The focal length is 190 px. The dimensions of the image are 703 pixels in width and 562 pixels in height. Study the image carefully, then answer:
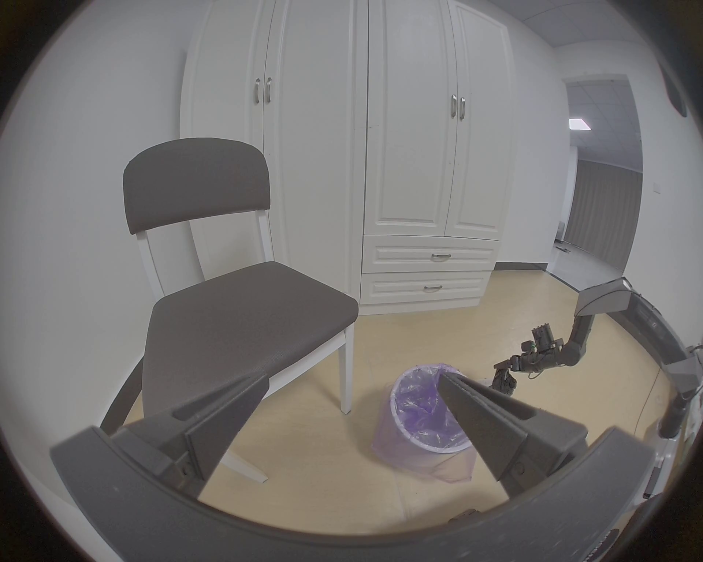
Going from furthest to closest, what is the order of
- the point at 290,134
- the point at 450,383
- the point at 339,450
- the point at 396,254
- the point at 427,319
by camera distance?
the point at 427,319
the point at 396,254
the point at 290,134
the point at 339,450
the point at 450,383

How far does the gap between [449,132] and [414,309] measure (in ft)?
2.968

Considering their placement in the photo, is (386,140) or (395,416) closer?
(395,416)

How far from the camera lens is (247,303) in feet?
1.146

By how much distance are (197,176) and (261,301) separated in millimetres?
350

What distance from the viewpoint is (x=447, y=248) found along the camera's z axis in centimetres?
87.8

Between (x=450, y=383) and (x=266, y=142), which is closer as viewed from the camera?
(x=450, y=383)

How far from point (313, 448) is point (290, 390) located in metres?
0.229

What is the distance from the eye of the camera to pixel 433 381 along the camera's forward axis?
442mm

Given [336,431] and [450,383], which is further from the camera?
[336,431]

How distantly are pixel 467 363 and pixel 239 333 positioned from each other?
2.840 feet

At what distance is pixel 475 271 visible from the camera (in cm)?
96.0

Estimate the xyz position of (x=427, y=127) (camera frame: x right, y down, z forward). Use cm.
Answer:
(31.5, -64.0, 61.4)

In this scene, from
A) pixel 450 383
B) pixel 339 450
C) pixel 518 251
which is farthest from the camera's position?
pixel 518 251

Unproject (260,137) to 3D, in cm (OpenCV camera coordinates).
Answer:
(-34.5, -55.8, 57.6)

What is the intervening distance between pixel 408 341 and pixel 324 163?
2.800 feet

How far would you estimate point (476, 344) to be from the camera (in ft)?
2.662

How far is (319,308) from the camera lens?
344 millimetres

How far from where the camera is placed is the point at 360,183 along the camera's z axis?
0.710m

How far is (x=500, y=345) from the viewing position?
0.788 m

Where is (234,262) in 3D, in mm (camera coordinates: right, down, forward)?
(-541, -91, 799)

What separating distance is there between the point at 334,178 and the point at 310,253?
0.335 meters

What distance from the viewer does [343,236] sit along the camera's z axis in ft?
2.650
